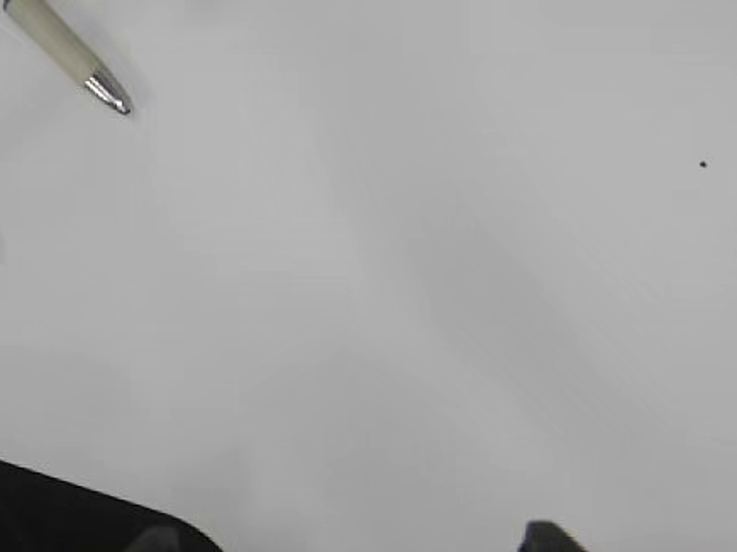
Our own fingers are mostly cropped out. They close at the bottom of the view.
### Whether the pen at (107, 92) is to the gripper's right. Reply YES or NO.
NO

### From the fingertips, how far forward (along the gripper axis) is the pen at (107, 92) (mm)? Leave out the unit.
215

